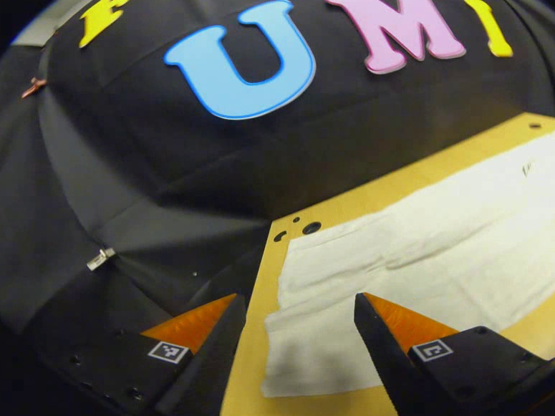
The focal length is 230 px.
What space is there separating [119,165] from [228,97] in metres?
0.393

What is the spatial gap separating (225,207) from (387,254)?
0.482 meters

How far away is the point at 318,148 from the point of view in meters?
0.576

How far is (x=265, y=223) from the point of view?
77.2 cm

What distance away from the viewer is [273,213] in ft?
2.376

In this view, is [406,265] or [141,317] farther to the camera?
[141,317]

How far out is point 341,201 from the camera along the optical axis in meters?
0.668

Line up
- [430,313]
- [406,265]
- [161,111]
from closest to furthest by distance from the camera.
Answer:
[430,313], [406,265], [161,111]

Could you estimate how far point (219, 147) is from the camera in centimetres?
55.7

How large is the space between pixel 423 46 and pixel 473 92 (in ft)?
0.833

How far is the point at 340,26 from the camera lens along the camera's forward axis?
1.259 feet

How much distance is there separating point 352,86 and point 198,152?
1.452 feet

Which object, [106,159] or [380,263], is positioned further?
[106,159]

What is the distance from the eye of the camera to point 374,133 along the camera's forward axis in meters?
0.551

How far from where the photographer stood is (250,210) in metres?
0.698

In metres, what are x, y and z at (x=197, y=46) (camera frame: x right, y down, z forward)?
(-0.203, -0.421, 0.387)

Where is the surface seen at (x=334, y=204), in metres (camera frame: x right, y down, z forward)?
(0.170, -0.011, 0.675)
